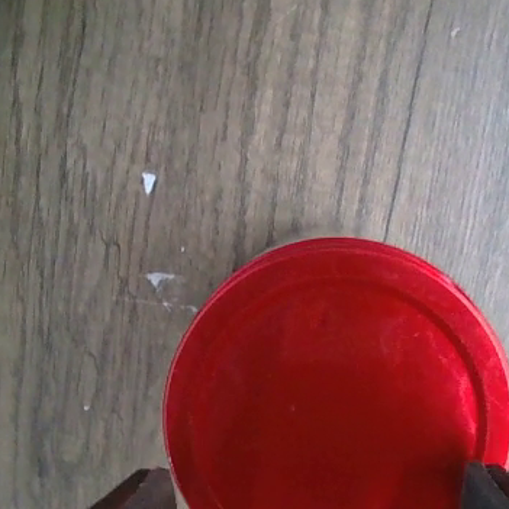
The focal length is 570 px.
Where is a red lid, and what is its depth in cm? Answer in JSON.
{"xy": [341, 379], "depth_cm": 9.8}
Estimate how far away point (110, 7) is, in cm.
20.6
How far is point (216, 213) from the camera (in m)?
0.217
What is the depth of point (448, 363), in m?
0.097
